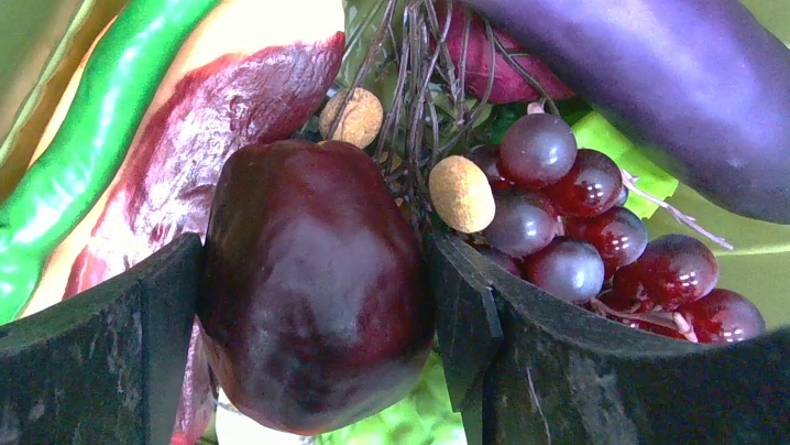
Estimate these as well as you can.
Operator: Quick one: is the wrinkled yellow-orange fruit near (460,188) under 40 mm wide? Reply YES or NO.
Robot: YES
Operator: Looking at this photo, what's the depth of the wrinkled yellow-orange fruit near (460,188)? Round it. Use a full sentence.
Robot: The distance between the lens and the wrinkled yellow-orange fruit near (460,188) is 0.13 m.
